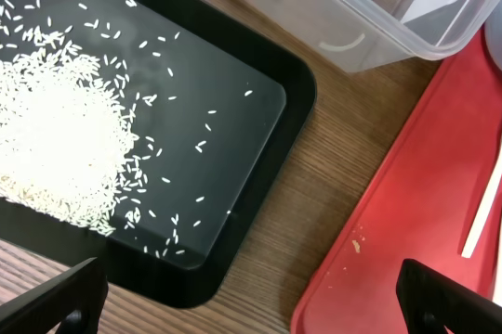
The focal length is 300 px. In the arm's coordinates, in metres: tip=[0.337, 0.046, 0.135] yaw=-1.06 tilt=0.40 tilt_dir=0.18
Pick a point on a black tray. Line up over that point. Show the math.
Black tray: at (219, 51)
Where the gripper would land: (227, 196)
Gap right in the picture ≈ -0.007 m
Gap up in the picture ≈ 0.110 m
Picture right, in the arm's axes = (cos(yaw), sin(yaw)) = (cos(-1.06), sin(-1.06)) = (0.489, -0.872)
Picture up, in the arm's axes = (-sin(yaw), cos(yaw)) = (0.872, 0.489)
Move = gap right × picture right + gap up × picture up = -0.007 × (0.489, -0.872) + 0.110 × (0.872, 0.489) = (0.092, 0.060) m
Target = tip + move = (0.337, 0.046) + (0.092, 0.060) = (0.429, 0.106) m
Length of the move = √(0.092² + 0.060²) = 0.110 m
Lined up already (within 0.02 m)? 0.110 ≥ 0.02, so no
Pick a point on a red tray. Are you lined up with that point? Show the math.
Red tray: at (409, 222)
Where the gripper would land: (227, 196)
Gap right in the picture ≈ 0.159 m
Gap up in the picture ≈ -0.025 m
Picture right, in the arm's axes = (cos(yaw), sin(yaw)) = (cos(-1.06), sin(-1.06)) = (0.489, -0.872)
Picture up, in the arm's axes = (-sin(yaw), cos(yaw)) = (0.872, 0.489)
Move = gap right × picture right + gap up × picture up = 0.159 × (0.489, -0.872) + (-0.025) × (0.872, 0.489) = (0.056, -0.151) m
Target = tip + move = (0.337, 0.046) + (0.056, -0.151) = (0.393, -0.105) m
Length of the move = √(0.056² + (-0.151)²) = 0.161 m
Lined up (within 0.02 m)? 0.161 ≥ 0.02, so no
